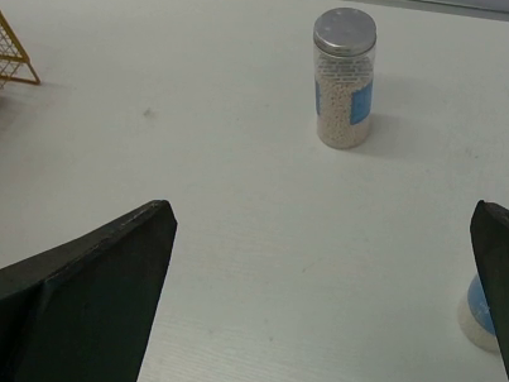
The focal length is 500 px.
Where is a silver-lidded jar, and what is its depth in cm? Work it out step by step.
Location: (344, 34)
Edge pixels: (315, 78), (373, 78)
Span in the image = 373 - 315 = 58 px
Physical span ≈ 5.6 cm
Depth = focal length * physical span / span in the image = 500 * 5.6 / 58 = 48.3 cm
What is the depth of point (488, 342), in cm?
40.2
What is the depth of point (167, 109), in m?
0.590
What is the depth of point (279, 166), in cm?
53.6
